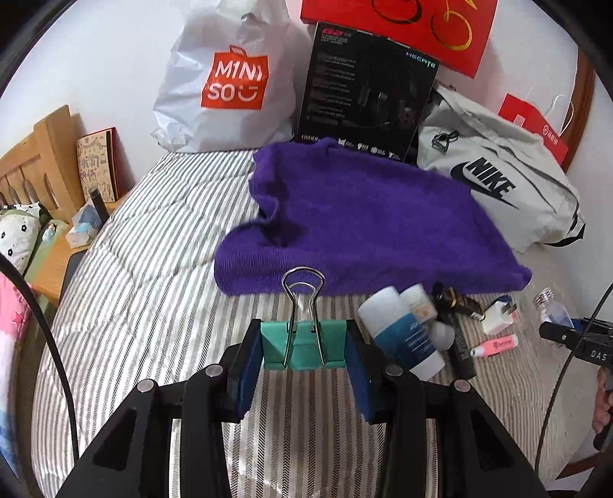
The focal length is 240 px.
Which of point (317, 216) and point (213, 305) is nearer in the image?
point (213, 305)

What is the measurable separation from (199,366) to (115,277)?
12.6cm

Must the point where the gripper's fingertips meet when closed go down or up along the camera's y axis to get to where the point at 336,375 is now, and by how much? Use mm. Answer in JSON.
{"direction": "down", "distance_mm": 44}

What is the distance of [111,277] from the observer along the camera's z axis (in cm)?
17.1

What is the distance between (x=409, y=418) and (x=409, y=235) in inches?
9.55

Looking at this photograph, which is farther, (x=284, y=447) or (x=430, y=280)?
(x=430, y=280)

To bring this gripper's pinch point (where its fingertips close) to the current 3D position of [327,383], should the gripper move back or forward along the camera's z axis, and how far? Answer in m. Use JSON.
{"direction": "forward", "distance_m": 0.020}

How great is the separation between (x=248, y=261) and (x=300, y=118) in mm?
307

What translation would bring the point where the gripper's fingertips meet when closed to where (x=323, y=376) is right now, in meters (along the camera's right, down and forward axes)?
(0.015, 0.043, 0.023)

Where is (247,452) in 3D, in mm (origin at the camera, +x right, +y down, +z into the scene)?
(-35, 118, 111)

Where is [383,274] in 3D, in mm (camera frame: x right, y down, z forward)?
(65, 6, 182)

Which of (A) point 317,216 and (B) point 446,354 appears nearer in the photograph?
(B) point 446,354

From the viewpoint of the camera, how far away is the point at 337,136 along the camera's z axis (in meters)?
0.370

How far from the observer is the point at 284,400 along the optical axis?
0.454 feet

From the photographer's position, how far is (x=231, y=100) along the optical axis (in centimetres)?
24.9

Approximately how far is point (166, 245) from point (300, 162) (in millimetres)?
199

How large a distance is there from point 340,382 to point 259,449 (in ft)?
0.241

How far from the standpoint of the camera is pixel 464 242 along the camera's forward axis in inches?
10.78

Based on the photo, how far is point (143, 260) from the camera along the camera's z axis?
190mm

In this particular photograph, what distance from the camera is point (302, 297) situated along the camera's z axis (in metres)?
0.145

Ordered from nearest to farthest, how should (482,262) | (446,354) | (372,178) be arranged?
(446,354) → (482,262) → (372,178)

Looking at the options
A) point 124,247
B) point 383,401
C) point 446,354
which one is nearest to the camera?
point 383,401

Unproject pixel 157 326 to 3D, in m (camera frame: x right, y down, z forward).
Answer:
(-0.114, 0.047, 0.155)

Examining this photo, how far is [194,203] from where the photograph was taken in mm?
249

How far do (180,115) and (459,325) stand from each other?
44.7 centimetres

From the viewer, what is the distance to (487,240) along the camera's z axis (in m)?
0.270

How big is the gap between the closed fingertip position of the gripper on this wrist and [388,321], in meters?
0.064
